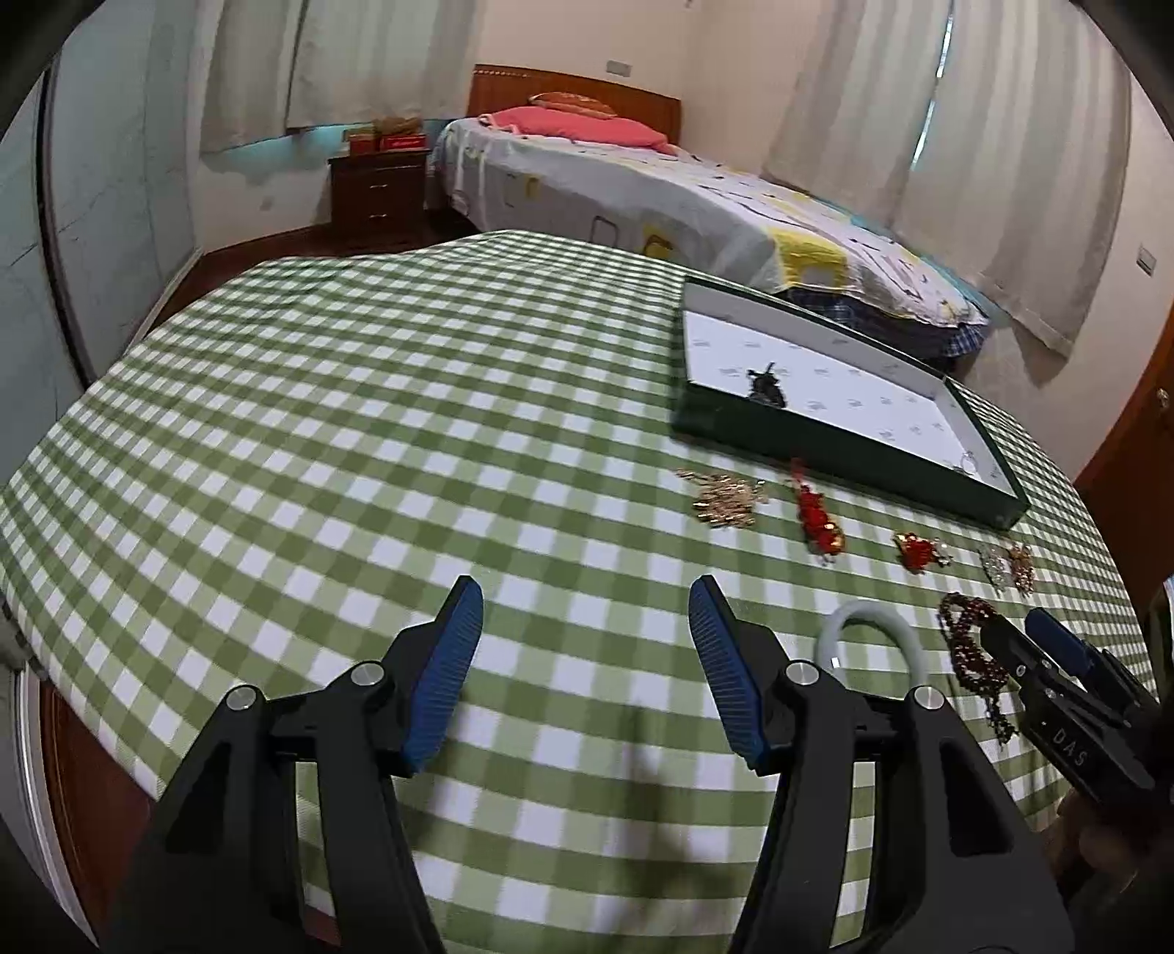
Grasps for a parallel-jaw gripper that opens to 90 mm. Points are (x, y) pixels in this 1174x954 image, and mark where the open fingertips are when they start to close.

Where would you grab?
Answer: [[880, 550], [944, 565]]

